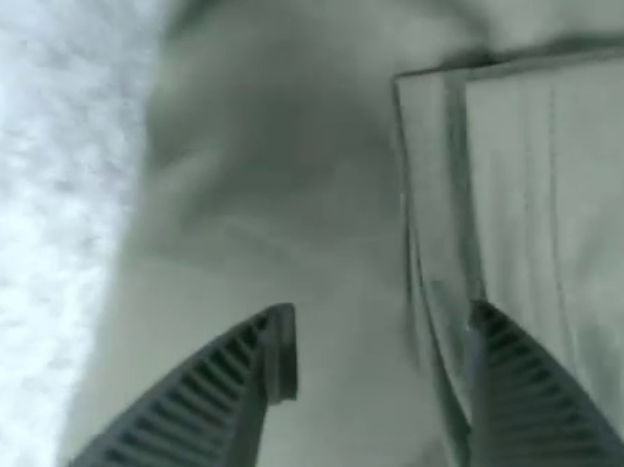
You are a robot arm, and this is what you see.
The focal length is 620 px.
The spot at x=339, y=366 and the spot at x=519, y=462: which is further from the camera?
=> the spot at x=339, y=366
Say the depth of the spot at x=69, y=312. Use centimetres.
=> approximately 17.7 cm
Could you estimate how far the spot at x=15, y=356 is from the camera in centimetres?
=> approximately 18.3 cm
Give the 3D distance separating the spot at x=610, y=373 and the spot at x=519, y=462. Use centimetres.
=> approximately 10.1 cm
